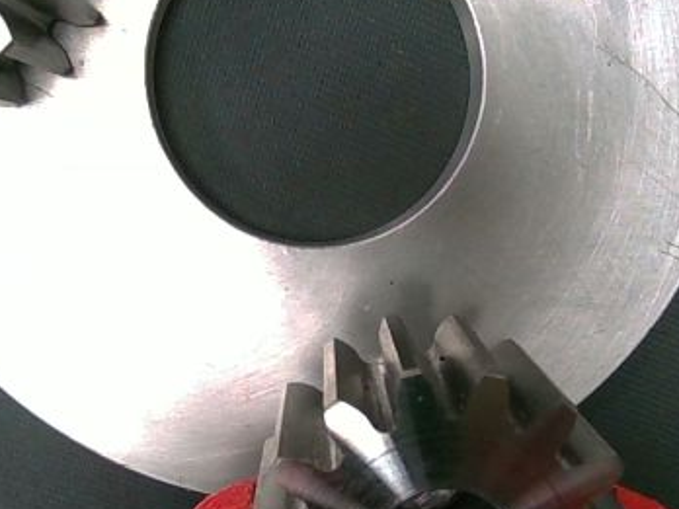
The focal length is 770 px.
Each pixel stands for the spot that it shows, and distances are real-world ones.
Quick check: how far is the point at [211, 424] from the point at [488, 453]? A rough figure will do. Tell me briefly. It's about 62 millimeters.
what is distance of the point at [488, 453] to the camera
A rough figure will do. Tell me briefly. Maybe 76 millimeters.
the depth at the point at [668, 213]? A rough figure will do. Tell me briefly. About 128 millimeters.
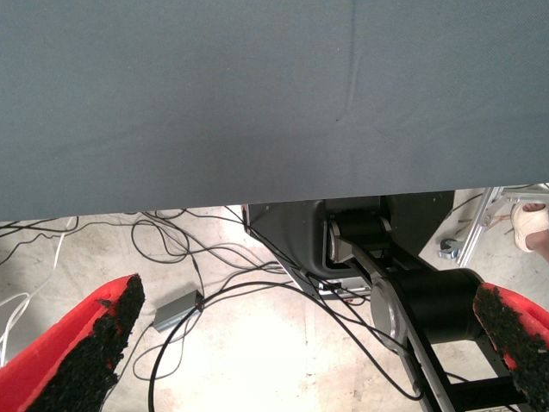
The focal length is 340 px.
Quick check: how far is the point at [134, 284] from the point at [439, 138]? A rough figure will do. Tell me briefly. It's about 274 millimeters.
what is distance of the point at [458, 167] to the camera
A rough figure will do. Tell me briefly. Maybe 298 millimeters.
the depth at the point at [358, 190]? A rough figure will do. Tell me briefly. About 298 millimeters.
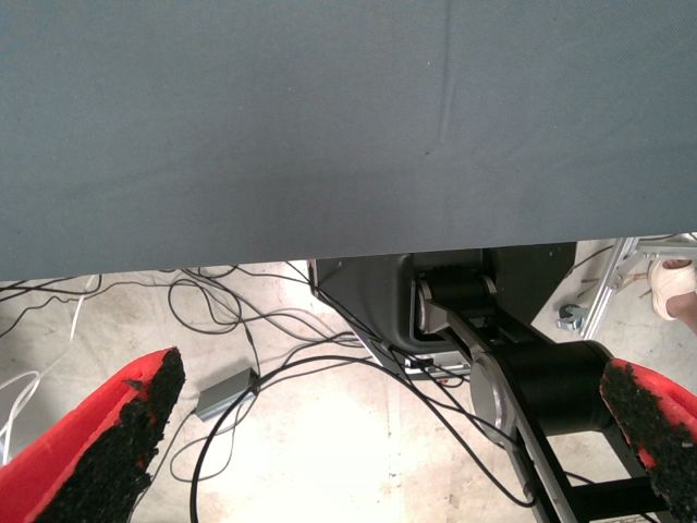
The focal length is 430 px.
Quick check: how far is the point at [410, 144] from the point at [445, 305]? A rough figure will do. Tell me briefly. It's about 767 millimeters.
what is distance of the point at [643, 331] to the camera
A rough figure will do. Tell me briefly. Maybe 1698 millimeters.
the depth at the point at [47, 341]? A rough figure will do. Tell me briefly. About 1428 millimeters.
